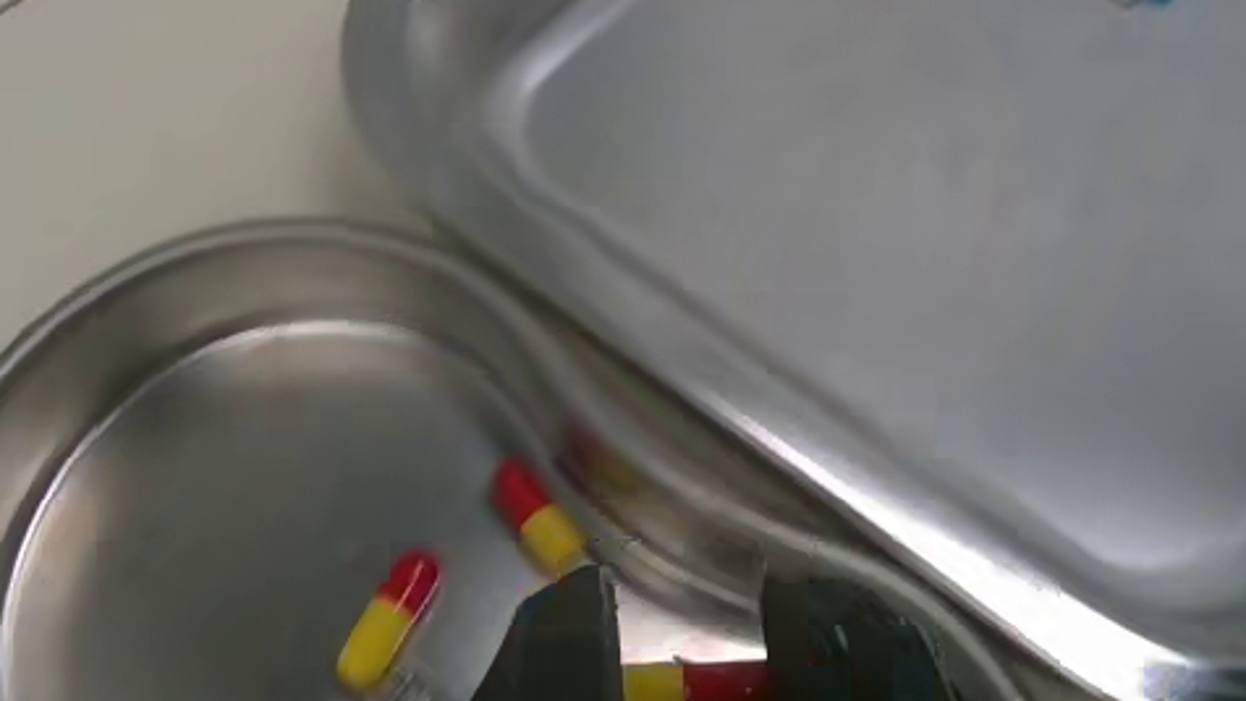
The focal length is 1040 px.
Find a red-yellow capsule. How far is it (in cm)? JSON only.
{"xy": [399, 605], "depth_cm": 16.5}
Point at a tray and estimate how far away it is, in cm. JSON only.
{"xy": [1056, 270], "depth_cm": 19.8}
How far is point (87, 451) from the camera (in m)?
0.180
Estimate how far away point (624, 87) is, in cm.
21.6
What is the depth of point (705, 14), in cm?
22.4
